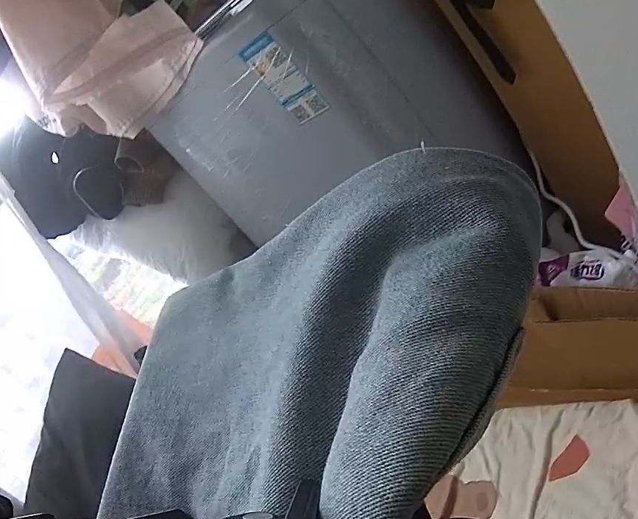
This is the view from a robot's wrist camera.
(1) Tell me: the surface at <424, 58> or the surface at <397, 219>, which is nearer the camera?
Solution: The surface at <397, 219>
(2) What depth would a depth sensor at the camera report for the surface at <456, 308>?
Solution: Approximately 0.115 meters
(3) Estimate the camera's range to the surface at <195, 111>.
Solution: Approximately 0.900 meters
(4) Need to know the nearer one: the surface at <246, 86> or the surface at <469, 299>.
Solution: The surface at <469, 299>
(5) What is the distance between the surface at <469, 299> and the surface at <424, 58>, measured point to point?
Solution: Approximately 0.831 meters
